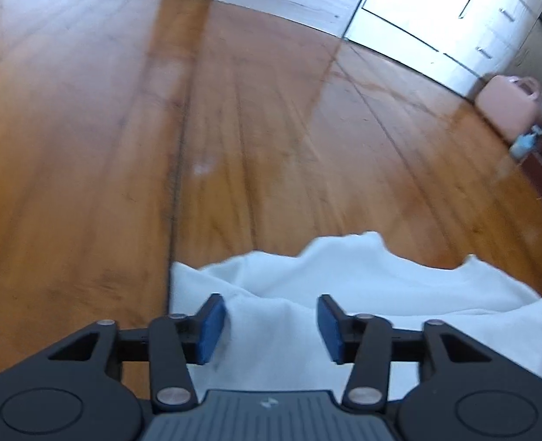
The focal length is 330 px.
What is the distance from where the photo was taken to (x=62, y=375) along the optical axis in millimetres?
58

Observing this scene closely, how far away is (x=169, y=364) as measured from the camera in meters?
0.073

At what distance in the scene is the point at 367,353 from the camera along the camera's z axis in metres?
0.079

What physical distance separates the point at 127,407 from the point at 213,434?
1.9 cm

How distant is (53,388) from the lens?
53 millimetres

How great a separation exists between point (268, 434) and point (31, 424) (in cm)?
4.8

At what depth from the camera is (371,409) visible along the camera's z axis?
0.056 m

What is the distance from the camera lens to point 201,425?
0.168 feet

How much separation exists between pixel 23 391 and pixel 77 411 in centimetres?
1.7

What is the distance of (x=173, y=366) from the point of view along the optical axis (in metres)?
0.072

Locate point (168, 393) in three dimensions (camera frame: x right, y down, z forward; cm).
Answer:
(-2.2, 3.7, 6.1)

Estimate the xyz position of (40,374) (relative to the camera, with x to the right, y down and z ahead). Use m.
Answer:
(-0.055, 0.036, 0.057)

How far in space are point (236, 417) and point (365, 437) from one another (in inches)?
0.97

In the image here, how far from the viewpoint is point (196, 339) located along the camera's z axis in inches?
3.66

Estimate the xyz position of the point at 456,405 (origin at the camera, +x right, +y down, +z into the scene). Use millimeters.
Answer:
(39, 37, 51)

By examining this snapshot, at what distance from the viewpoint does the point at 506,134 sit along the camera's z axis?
3.259ft

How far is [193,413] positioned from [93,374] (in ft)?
0.088
